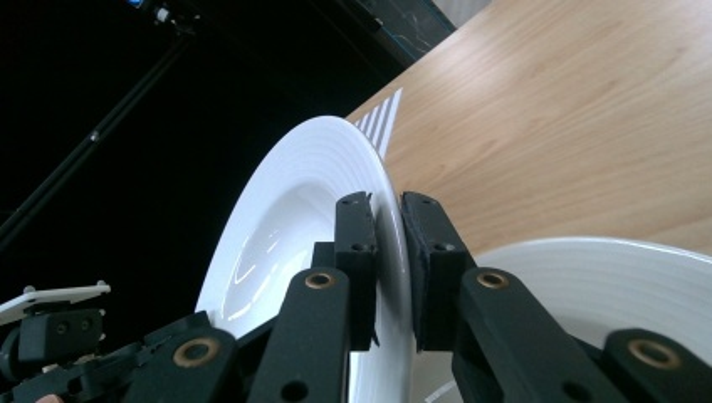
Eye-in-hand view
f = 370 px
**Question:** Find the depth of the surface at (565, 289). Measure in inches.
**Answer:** Approx. 5.3 inches

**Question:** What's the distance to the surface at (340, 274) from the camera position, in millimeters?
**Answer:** Approx. 74 millimeters

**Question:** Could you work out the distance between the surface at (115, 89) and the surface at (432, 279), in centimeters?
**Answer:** Approx. 138.1 centimeters

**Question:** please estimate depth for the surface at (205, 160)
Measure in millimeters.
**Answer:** Approx. 1294 millimeters

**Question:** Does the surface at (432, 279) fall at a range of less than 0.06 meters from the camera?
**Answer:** No

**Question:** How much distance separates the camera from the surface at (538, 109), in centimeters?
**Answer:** Approx. 26.5 centimeters

